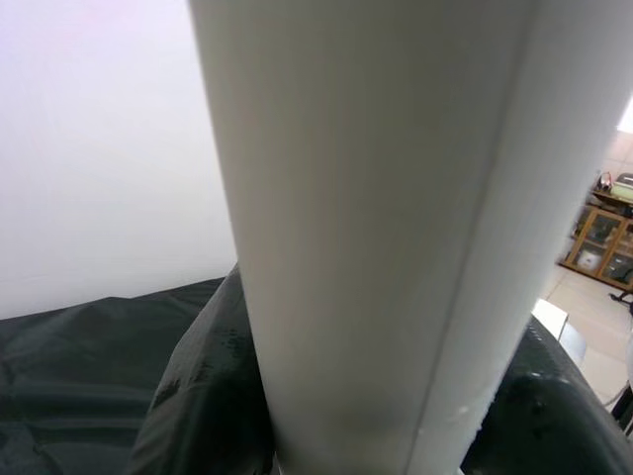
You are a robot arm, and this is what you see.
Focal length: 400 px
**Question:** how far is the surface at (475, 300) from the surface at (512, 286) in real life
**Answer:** 6 mm

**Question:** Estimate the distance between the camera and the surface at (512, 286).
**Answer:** 56 mm

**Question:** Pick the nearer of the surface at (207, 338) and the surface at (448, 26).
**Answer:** The surface at (448, 26)

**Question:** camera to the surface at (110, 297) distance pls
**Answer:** 567 mm

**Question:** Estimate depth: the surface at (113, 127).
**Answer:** 489 mm

